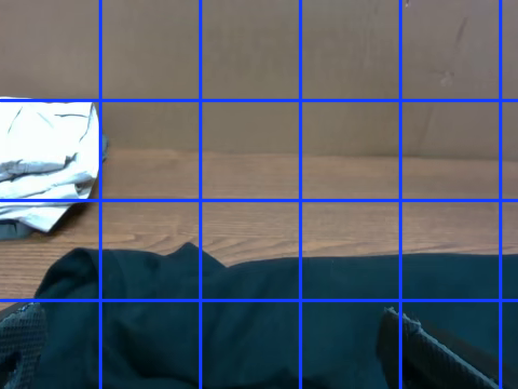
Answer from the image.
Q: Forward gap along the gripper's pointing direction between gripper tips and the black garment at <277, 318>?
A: Around 12.3 centimeters to go.
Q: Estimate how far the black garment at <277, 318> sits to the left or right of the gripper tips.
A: 4.8 centimeters right.
